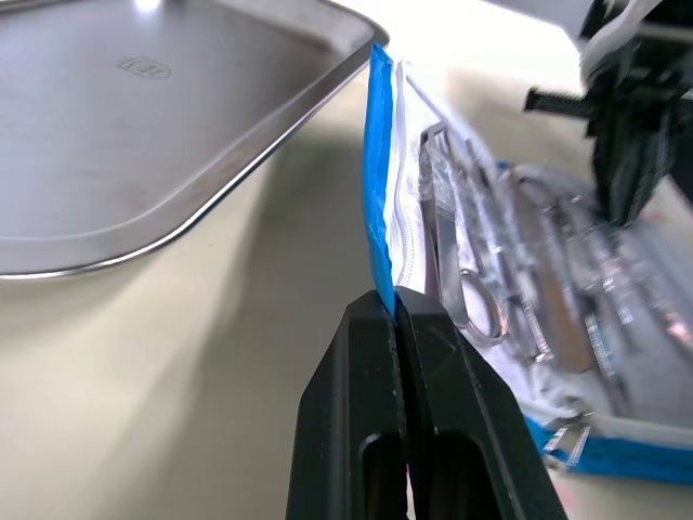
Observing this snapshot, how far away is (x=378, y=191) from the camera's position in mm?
94

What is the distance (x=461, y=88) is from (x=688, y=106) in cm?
15.9

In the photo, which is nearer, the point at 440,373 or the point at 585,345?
the point at 440,373

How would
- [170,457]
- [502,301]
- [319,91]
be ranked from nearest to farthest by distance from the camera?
[170,457]
[502,301]
[319,91]

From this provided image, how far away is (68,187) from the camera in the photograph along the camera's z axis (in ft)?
0.509

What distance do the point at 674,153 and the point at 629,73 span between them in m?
0.047

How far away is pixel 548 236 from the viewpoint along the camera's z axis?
0.188m

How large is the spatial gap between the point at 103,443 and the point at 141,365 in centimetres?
2.2

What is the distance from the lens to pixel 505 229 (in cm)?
17.8

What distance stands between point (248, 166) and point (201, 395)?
2.85 inches

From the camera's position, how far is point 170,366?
11.9 cm

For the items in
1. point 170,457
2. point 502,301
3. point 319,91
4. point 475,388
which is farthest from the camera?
point 319,91

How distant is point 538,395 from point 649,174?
14.7 centimetres

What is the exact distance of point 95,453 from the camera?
10.0 cm

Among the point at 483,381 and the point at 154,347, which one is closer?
the point at 483,381

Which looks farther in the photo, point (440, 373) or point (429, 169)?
point (429, 169)

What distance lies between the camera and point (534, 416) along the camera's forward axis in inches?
4.62

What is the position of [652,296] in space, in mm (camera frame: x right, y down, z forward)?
(127, 15, 175)

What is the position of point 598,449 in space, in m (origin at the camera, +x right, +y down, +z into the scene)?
(0.070, 0.053, 0.118)

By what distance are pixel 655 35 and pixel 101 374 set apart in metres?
0.279

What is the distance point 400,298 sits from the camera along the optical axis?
3.19 inches

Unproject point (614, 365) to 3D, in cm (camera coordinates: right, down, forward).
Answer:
(8.9, 3.5, 14.0)

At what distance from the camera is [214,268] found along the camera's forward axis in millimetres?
147
